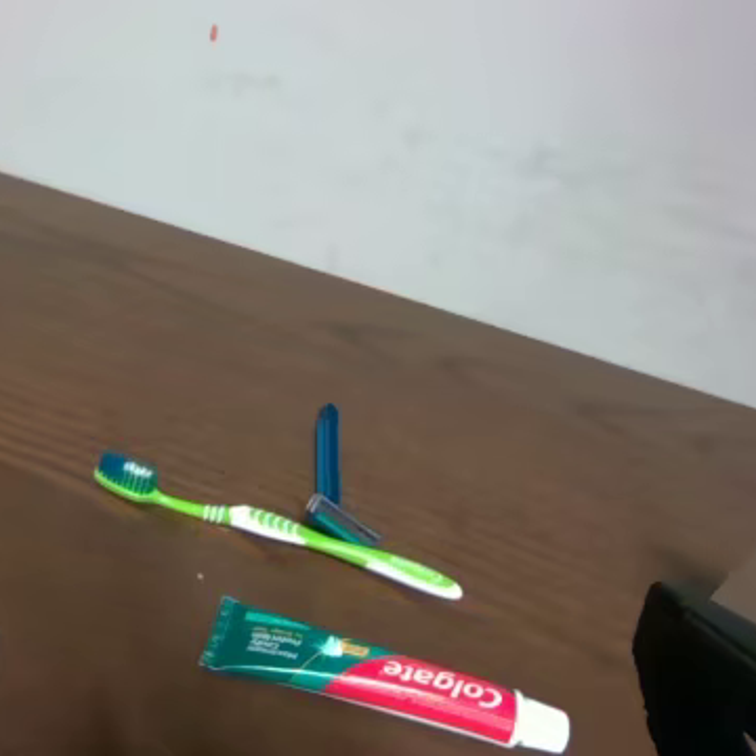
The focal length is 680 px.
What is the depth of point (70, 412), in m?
0.374
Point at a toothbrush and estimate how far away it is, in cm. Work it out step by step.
Pixel: (127, 475)
Edges: (97, 466), (455, 599)
Size in the image = sqrt((455 - 97)**2 + (599 - 466)**2) = 382 px
True size ~ 18.4 cm
Depth = focal length * true size / size in the image = 680 * 18.4 / 382 = 32.8 cm
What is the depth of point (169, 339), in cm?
46.1
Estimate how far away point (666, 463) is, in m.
0.490
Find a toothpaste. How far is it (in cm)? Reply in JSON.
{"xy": [265, 647], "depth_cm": 26.8}
